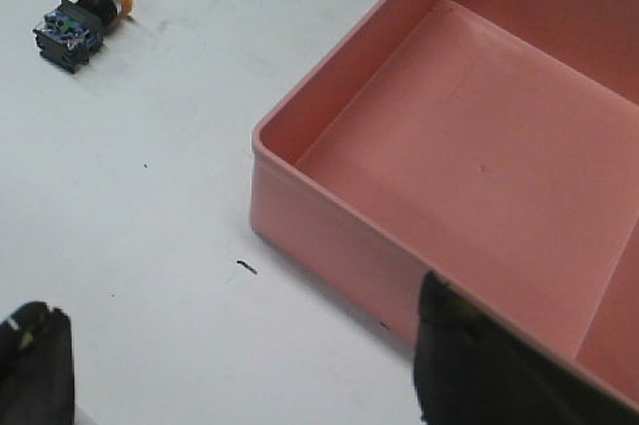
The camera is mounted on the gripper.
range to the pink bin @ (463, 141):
49.1cm
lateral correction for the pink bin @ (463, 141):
Right
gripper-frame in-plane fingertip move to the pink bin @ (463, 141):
Right 17.4cm and down 8.2cm
